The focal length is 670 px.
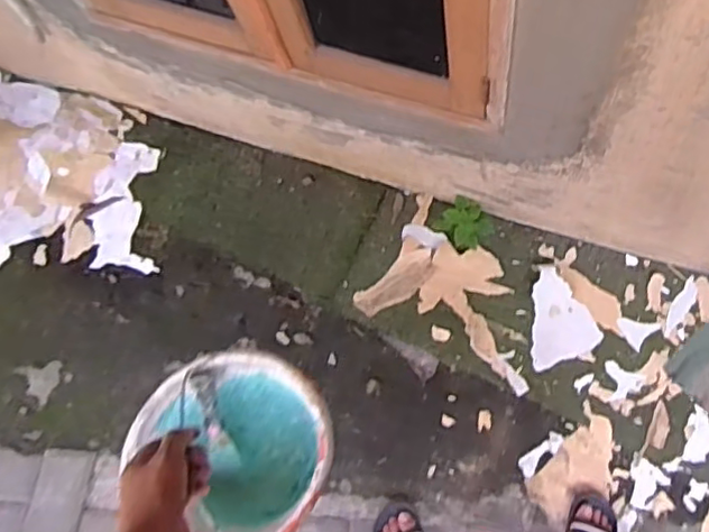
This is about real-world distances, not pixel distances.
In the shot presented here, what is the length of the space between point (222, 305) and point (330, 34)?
2.545 feet

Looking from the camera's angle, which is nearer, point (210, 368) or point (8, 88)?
point (210, 368)

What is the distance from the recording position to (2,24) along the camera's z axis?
60.03 inches

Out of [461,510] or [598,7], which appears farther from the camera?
[461,510]

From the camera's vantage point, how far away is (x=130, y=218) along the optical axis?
1761 mm

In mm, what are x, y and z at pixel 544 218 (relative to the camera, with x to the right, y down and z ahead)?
(440, -110, 1464)

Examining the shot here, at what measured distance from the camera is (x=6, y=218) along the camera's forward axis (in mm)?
1853

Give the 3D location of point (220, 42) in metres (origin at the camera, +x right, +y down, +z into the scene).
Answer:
(-0.226, -0.409, 1.259)

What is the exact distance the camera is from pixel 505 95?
1011 mm

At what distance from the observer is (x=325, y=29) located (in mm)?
1092

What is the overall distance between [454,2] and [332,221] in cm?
81.8

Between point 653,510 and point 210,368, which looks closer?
point 210,368

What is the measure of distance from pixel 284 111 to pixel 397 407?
686 millimetres

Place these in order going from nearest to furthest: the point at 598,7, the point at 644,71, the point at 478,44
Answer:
the point at 598,7, the point at 644,71, the point at 478,44

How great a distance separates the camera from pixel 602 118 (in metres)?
0.969

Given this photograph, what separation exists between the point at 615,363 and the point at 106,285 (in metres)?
1.205

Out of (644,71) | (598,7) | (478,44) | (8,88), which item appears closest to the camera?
(598,7)

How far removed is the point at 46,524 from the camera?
1.695 m

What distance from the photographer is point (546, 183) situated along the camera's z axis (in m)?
1.265

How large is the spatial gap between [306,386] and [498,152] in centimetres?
57.4

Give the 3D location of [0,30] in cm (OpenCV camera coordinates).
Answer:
(-71.0, -50.2, 155.7)

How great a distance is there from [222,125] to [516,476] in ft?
3.363

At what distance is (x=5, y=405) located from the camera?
1787 millimetres
